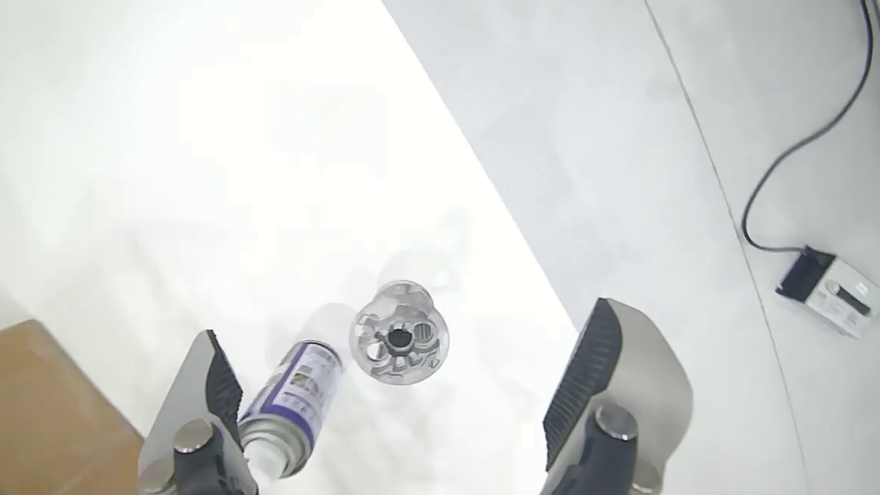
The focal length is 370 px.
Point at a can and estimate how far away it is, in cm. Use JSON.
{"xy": [294, 394], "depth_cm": 20.3}
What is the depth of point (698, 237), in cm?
83.5
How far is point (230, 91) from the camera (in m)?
0.217
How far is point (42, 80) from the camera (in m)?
0.215
